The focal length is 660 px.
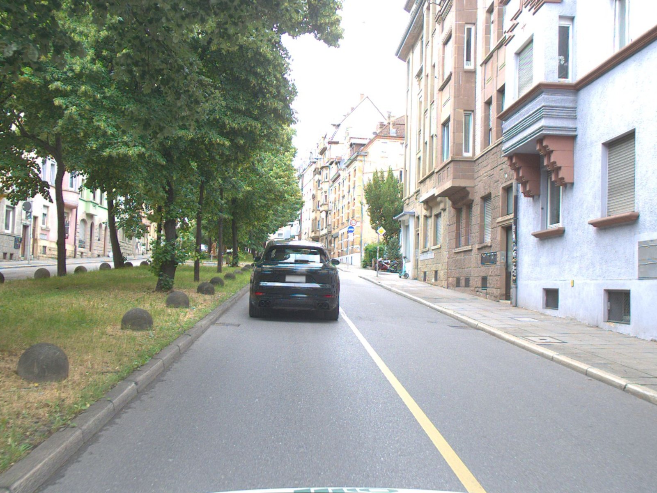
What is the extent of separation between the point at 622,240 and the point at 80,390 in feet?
37.7

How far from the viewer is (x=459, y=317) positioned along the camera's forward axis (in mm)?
17019

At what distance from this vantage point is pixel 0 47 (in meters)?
5.99

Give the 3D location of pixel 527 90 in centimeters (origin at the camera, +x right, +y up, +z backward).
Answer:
(533, 399, -1792)

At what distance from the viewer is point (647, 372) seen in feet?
29.8

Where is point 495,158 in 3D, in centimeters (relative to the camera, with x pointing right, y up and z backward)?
(570, 286, -2276)

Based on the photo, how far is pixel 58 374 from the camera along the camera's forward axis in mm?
6466

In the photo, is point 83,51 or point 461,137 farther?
point 461,137

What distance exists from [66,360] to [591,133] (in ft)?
42.4

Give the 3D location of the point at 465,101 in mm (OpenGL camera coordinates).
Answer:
(5227, 5270, -25347)

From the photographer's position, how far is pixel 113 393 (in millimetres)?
6253

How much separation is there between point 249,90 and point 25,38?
10919 millimetres

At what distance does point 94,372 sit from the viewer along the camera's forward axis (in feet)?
22.8

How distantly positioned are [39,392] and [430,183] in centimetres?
2667

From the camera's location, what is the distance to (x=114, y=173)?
18370mm

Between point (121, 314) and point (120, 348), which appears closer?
point (120, 348)

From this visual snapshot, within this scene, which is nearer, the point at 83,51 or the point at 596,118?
the point at 83,51

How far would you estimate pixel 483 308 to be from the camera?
18910 millimetres

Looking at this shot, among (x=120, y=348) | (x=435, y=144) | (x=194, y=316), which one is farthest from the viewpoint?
(x=435, y=144)

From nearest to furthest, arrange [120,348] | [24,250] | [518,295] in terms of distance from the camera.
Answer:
[120,348] < [518,295] < [24,250]

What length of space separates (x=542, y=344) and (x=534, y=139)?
22.0 ft

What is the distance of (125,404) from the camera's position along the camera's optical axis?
6.18 meters

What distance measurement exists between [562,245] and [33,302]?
40.8ft
